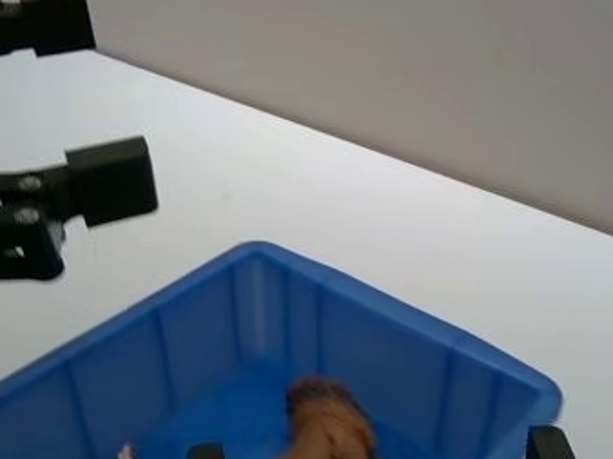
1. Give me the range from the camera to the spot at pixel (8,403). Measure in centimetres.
approx. 28.3 centimetres
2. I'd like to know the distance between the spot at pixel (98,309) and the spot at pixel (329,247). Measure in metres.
approx. 0.155 metres
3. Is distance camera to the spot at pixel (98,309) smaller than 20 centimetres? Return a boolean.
false
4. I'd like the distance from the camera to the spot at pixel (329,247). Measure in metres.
approx. 0.491 metres
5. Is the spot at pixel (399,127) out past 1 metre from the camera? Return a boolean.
false
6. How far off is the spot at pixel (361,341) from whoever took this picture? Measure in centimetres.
approx. 33.6 centimetres
